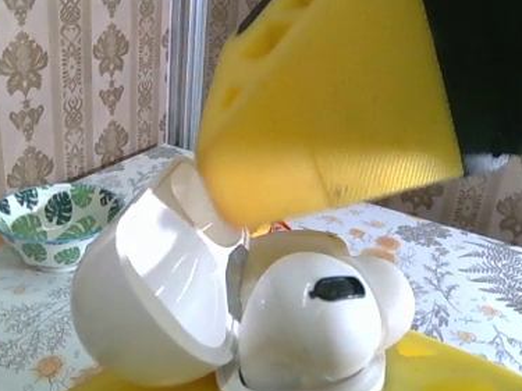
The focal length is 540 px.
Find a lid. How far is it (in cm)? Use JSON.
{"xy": [155, 320], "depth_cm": 5.6}
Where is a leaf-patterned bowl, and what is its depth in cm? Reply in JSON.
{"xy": [49, 223], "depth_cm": 56.2}
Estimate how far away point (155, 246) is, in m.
0.067
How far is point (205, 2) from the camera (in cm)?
83.2
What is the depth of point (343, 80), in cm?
9.4
